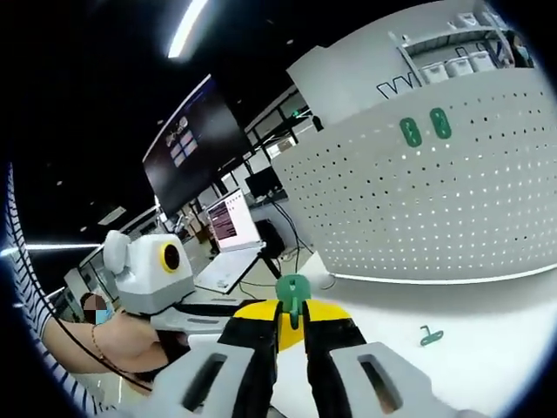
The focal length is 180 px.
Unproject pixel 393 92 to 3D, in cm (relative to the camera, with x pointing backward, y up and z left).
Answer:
(-179.2, 164.3, -140.8)

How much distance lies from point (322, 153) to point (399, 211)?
17.8 centimetres

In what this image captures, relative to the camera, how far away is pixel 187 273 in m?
0.154

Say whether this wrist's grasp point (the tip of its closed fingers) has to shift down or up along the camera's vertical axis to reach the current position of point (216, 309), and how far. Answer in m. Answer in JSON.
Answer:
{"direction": "down", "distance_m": 0.029}

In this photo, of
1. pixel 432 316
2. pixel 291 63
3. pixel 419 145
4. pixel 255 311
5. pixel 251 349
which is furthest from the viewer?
pixel 291 63

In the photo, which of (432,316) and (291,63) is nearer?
(432,316)

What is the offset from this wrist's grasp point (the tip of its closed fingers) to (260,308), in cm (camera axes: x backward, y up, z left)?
(4.0, 0.5, 2.7)

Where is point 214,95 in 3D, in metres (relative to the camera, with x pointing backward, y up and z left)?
(-0.480, 0.393, 0.248)

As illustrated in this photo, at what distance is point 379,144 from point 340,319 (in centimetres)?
26.6

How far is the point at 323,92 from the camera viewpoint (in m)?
2.289

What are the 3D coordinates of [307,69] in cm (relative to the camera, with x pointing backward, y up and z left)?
(-219.6, 224.7, -27.9)

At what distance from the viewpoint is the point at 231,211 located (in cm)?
75.3

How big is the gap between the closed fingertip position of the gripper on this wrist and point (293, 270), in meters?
2.202

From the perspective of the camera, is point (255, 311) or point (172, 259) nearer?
point (255, 311)

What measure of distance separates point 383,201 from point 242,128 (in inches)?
17.57

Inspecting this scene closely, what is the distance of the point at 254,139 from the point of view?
4540 millimetres

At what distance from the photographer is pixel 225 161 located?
1.853 ft

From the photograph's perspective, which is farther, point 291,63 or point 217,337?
point 291,63

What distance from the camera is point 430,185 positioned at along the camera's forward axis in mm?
225

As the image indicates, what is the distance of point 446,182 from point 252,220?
0.630 meters

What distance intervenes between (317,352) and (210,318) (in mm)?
101

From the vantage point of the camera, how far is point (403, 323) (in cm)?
26.2

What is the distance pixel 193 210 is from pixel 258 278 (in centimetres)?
257.6

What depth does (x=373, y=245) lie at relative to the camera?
365 mm

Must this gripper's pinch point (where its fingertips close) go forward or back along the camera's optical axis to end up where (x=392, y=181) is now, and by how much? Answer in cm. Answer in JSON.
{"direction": "forward", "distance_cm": 14.2}

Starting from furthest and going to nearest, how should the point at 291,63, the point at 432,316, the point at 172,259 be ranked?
the point at 291,63 → the point at 432,316 → the point at 172,259

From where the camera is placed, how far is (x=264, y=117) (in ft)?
13.057
